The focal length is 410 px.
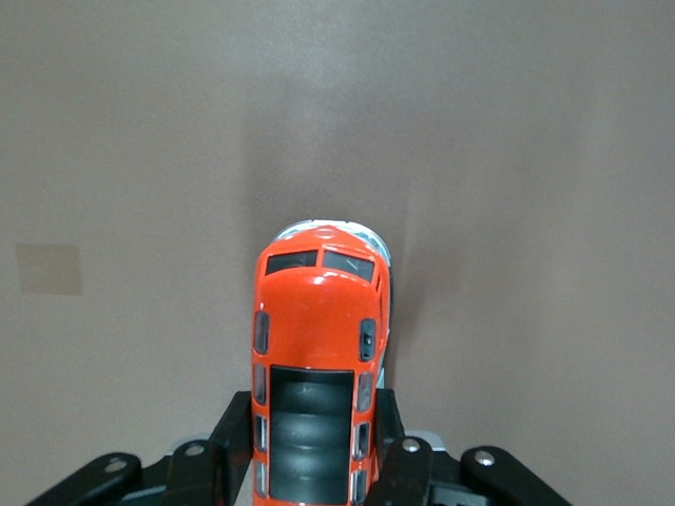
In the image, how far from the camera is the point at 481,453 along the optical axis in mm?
108

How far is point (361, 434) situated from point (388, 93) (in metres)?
0.130

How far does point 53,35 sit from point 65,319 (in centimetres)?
12.2

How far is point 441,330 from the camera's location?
0.593 ft

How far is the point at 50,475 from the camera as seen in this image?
200mm

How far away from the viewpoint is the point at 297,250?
13.6cm

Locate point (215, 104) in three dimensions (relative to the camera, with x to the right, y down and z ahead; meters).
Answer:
(-0.052, -0.063, 0.168)

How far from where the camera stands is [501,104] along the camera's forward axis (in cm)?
16.4

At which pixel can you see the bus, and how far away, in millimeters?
[315, 337], 131 millimeters

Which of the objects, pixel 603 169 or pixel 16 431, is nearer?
pixel 603 169

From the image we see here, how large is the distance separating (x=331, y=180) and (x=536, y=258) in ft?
0.306

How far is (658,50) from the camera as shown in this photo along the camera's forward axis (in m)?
0.159

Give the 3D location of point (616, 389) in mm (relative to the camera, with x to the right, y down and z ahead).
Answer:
(124, 60, 183)

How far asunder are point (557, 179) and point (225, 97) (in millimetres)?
141

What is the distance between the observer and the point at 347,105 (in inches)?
6.55

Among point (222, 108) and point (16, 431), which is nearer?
point (222, 108)

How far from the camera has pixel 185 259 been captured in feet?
0.590
